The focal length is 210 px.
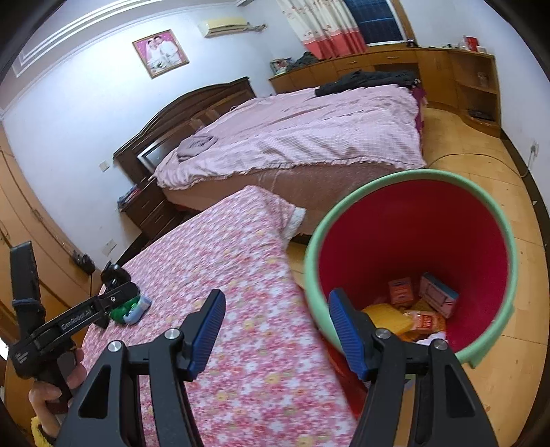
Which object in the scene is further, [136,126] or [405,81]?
[136,126]

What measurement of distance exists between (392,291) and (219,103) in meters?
2.736

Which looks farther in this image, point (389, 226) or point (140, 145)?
point (140, 145)

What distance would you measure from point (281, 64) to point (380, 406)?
12.665 ft

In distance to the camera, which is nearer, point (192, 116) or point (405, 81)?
point (405, 81)

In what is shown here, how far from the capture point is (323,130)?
2.157 feet

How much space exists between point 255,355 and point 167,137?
7.667 feet

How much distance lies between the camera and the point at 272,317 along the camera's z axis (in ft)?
0.687

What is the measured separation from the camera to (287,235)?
48.5cm

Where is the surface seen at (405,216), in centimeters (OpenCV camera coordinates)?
(19.1, -3.3, 26.8)

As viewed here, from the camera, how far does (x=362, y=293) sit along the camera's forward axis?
0.345 meters

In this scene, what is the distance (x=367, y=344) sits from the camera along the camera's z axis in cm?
6.8

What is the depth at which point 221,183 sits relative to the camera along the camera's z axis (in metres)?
1.017

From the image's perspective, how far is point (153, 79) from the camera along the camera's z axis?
1564 millimetres

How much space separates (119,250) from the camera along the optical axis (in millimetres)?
1769

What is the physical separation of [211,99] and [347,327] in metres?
2.835

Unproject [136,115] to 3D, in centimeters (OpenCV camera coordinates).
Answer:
(-147.6, -131.0, 158.9)
